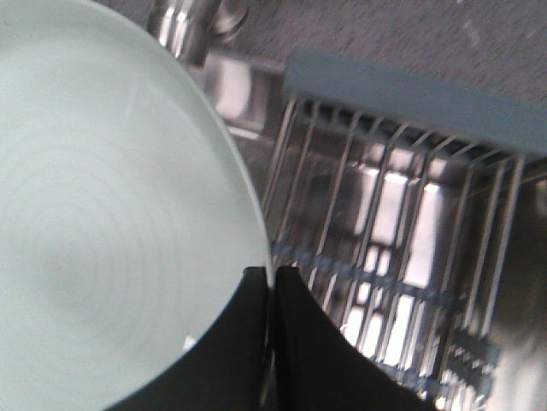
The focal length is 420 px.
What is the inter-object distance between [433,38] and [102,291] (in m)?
0.288

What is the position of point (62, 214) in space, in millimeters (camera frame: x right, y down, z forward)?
(-79, 8, 159)

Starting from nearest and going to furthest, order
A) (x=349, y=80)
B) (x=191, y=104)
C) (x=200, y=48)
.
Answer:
(x=191, y=104) → (x=200, y=48) → (x=349, y=80)

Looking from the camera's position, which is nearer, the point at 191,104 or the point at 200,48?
the point at 191,104

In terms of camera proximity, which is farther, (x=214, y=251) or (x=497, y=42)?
(x=497, y=42)

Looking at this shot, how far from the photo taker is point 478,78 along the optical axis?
31.0 cm

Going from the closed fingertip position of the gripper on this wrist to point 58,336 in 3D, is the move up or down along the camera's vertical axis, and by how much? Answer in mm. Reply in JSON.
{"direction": "down", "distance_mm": 26}

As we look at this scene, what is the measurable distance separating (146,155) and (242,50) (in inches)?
8.22

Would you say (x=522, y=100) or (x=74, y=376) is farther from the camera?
(x=522, y=100)

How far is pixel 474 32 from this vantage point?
31.7 cm

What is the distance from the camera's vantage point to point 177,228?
14.4 cm

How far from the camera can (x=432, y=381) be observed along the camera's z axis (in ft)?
1.073

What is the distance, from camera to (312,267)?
35.9 centimetres

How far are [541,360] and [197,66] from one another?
0.308m

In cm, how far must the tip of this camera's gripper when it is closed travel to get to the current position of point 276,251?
24.1

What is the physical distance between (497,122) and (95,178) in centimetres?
27.2

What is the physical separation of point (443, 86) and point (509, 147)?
64 mm

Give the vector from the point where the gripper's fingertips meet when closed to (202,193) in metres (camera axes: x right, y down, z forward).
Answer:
(-0.024, -0.030, 0.019)

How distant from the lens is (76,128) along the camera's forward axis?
0.154 meters

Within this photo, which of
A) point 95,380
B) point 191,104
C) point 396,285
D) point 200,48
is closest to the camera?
point 191,104

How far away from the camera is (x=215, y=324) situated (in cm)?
8.5

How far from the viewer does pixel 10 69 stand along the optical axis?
159 mm

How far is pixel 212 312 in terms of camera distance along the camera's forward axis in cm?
14.0

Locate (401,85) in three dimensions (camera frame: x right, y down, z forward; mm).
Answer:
(94, -79, 310)

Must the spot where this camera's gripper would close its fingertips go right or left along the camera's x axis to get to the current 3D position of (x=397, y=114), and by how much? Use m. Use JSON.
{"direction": "right", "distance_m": 0.090}

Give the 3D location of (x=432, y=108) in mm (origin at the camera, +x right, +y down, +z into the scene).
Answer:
(115, -61, 306)

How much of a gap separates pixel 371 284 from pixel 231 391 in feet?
1.007
